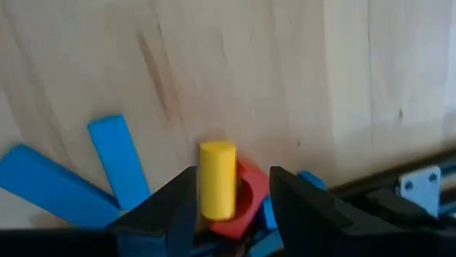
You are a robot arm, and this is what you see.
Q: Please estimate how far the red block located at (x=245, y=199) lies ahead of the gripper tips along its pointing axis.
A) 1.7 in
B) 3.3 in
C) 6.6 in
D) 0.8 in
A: B
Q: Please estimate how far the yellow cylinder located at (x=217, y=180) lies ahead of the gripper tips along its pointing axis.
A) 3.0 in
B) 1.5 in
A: A
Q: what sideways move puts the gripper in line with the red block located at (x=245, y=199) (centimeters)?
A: 1.8 cm right
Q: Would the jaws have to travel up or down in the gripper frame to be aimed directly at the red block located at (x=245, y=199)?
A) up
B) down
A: B
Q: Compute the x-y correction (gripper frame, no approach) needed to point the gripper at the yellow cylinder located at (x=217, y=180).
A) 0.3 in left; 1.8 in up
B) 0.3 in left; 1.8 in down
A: B
